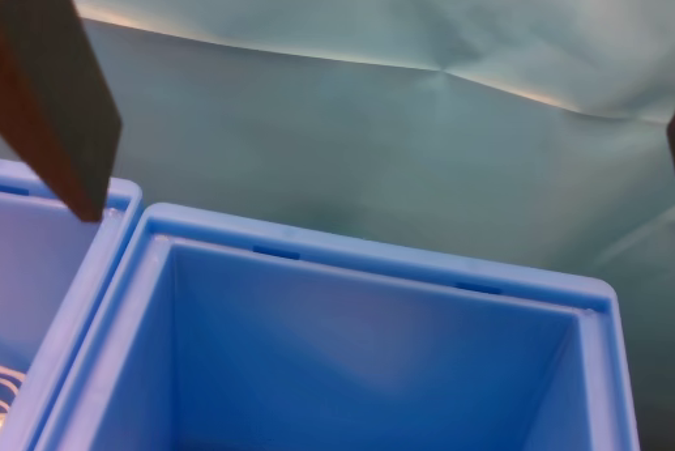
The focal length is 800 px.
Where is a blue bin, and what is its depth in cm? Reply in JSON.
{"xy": [268, 373], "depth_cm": 29.6}
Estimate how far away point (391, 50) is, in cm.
37.5
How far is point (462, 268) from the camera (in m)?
0.253
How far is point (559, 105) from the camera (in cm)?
39.2
